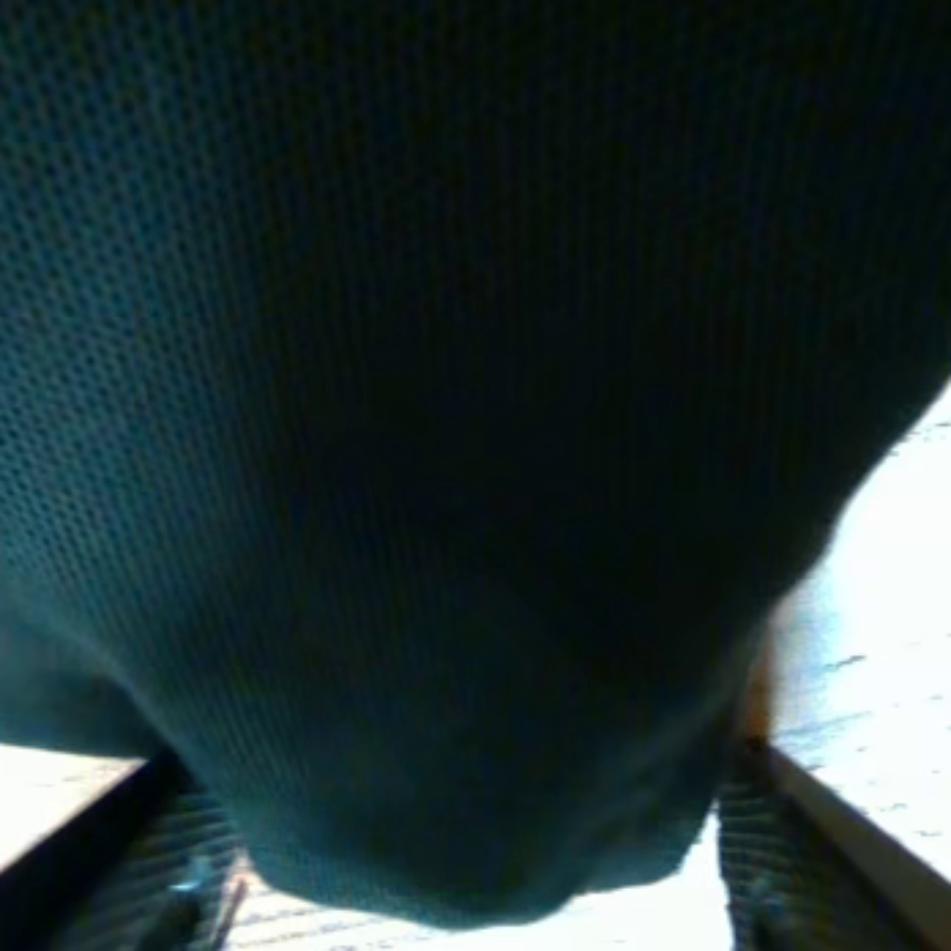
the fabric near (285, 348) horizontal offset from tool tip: left by 0.4 inches
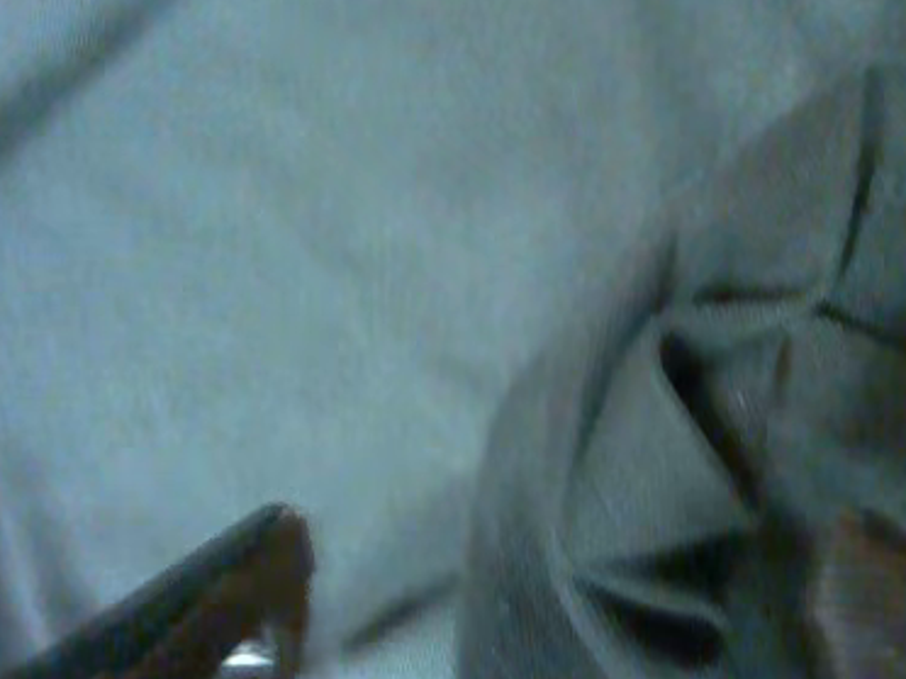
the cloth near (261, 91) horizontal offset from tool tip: left by 2.6 inches
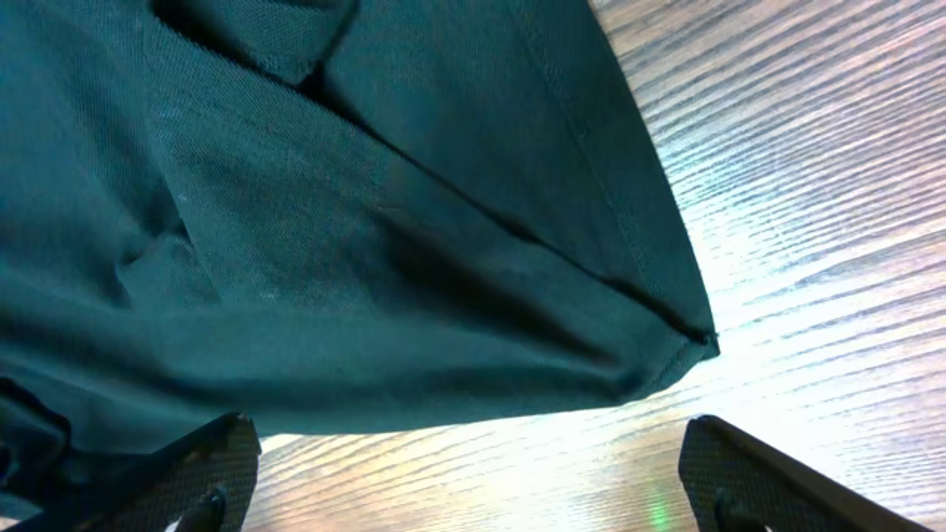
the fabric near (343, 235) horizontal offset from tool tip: left by 1.9 inches
